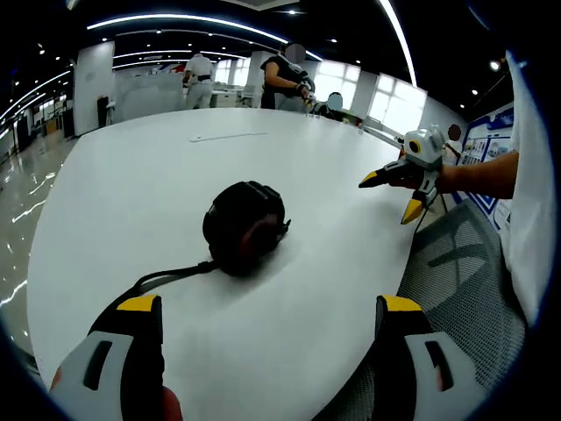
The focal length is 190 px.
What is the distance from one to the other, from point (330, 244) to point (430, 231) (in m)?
0.253

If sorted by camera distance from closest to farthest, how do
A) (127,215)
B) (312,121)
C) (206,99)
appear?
(127,215) → (312,121) → (206,99)

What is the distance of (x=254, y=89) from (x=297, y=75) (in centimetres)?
409.9

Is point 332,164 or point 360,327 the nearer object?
point 360,327

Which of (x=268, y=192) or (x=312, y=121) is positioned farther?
(x=312, y=121)

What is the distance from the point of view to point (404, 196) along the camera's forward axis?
19.11 inches

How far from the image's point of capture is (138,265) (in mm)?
162

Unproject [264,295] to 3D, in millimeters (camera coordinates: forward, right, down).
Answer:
(179, -14, 83)

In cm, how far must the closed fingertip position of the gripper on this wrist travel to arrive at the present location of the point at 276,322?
6.2

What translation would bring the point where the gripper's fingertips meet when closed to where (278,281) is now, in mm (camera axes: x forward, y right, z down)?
(80, -3, 15)

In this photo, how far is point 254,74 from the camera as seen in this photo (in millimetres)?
4670

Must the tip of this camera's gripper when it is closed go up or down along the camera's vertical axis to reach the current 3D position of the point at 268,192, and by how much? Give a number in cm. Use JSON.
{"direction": "up", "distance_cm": 8.0}

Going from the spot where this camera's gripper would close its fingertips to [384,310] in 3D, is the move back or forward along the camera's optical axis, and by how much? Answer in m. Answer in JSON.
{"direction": "back", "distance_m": 0.033}

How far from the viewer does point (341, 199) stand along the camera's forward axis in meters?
0.368

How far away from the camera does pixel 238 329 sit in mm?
144

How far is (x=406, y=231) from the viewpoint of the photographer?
0.332 m

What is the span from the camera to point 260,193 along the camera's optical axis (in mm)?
176

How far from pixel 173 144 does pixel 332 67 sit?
6351 millimetres

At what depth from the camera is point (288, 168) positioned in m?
0.430

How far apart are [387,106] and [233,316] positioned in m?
6.056

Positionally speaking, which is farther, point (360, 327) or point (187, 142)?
point (187, 142)

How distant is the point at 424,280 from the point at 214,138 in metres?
0.634

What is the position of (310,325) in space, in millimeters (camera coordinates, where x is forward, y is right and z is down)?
(160, 33, 111)

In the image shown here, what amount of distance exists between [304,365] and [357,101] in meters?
6.142

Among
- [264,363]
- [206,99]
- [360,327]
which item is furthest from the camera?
[206,99]

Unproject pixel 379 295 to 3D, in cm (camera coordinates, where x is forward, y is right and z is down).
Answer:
(20.0, 13.2, 10.5)

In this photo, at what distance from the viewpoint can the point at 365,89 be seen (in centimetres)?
418.1
